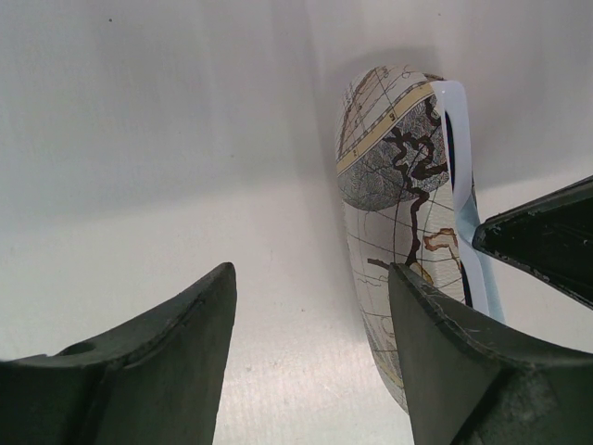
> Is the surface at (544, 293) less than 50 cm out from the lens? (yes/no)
yes
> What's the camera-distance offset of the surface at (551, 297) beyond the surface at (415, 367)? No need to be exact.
about 13 cm
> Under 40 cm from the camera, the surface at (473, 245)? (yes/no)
yes
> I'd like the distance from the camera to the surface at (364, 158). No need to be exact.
about 17 cm
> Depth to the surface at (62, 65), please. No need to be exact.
about 18 cm
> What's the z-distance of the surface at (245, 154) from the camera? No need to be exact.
about 20 cm
